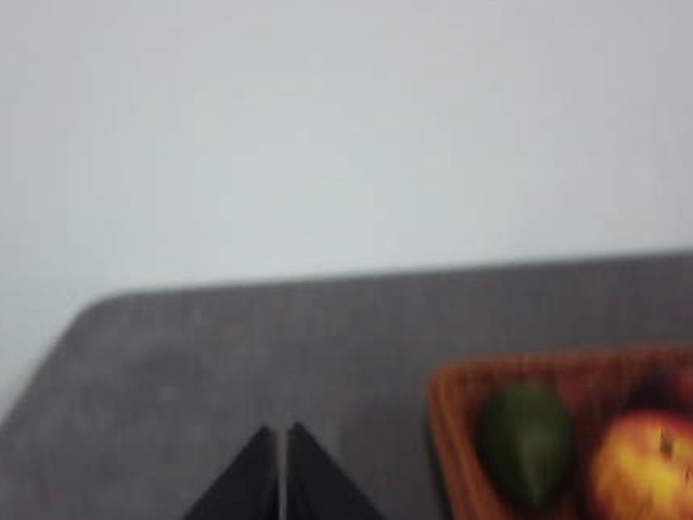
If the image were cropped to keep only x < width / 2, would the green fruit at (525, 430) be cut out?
yes
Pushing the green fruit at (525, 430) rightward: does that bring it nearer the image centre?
no
